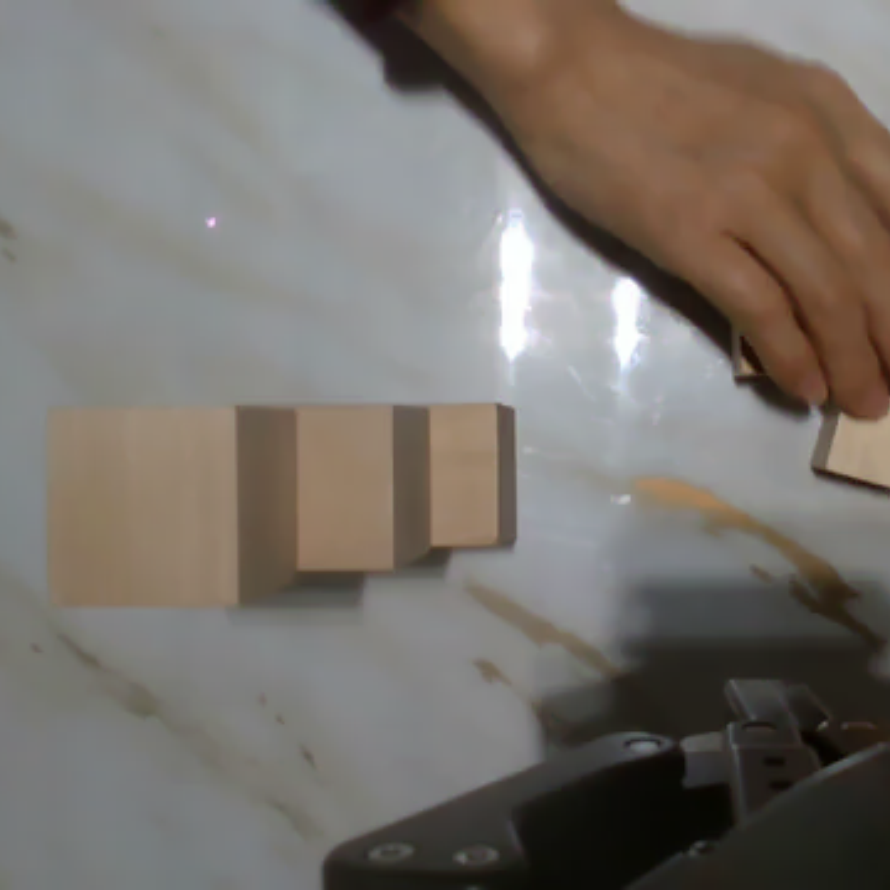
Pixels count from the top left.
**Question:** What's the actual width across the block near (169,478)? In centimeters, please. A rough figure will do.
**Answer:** 6 centimeters

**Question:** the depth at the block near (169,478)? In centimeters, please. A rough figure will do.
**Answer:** 27 centimeters

